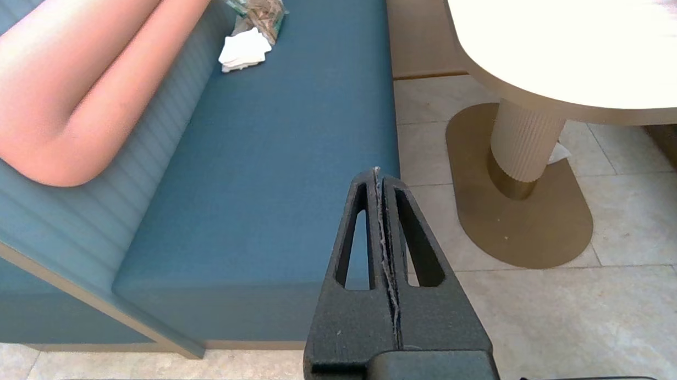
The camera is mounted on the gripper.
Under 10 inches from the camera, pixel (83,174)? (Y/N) N
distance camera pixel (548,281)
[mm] 1025
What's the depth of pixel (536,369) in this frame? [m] 0.888
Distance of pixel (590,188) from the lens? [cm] 120.0
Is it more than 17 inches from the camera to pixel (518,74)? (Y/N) N
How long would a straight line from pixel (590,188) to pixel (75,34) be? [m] 1.453
